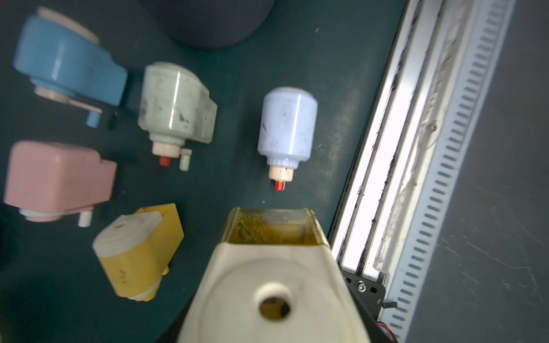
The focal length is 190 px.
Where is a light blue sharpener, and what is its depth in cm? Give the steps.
Location: (69, 67)
Endpoints: (50, 99), (91, 32)
Size in pixels = √((91 − 50)² + (99 − 32)²) = 79 px
Real size ≈ 8.0 cm
Depth = focal length × real size ÷ size in pixels = 190 × 8.0 ÷ 79 = 19.2 cm
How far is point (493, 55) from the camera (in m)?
0.252
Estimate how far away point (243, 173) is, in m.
0.263
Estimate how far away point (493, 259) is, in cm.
25.0
